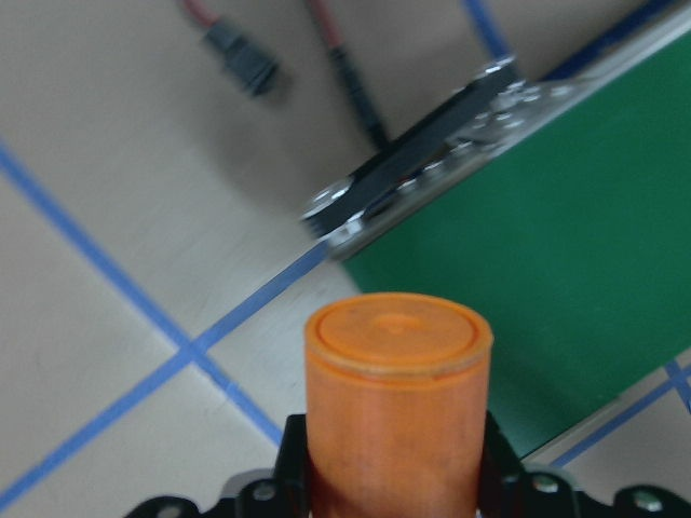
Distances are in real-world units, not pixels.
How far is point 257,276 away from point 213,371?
0.07 m

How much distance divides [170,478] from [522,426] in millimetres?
225

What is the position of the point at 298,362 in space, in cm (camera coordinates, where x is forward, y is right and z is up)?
(31.5, -3.1, -6.4)

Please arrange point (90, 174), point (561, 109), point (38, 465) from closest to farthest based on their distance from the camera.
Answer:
1. point (561, 109)
2. point (90, 174)
3. point (38, 465)

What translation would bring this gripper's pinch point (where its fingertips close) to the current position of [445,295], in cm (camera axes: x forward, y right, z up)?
(7.5, 3.3, 4.1)

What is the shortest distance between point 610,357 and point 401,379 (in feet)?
0.62

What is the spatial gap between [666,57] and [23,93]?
302 mm

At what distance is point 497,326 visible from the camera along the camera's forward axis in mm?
243

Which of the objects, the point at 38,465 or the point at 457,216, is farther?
the point at 38,465

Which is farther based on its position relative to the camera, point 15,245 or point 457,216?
point 15,245

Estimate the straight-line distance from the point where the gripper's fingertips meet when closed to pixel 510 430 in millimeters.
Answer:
127

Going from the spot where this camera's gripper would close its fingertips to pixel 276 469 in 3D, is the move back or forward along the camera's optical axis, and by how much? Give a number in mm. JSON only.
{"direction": "back", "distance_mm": 42}

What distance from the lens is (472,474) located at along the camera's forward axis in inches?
4.86

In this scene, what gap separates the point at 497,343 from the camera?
246 millimetres

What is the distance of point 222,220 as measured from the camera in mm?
282

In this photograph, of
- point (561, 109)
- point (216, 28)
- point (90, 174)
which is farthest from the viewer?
point (90, 174)

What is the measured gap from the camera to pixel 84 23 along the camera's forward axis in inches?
9.59

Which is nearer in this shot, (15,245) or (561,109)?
(561,109)

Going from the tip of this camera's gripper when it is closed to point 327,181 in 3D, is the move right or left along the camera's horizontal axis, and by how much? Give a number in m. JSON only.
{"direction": "left", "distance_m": 0.024}

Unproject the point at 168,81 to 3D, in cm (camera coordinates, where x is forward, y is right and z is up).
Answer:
(25.7, -9.2, 9.2)

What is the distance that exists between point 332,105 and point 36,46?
14.8cm

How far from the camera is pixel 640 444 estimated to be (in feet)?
1.24

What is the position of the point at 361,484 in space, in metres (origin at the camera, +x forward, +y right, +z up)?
(0.114, 0.003, -0.051)

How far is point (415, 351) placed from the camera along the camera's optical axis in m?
0.12

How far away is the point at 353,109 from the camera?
26.9 centimetres

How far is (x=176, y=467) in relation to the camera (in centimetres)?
32.6

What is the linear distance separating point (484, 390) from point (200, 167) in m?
0.20
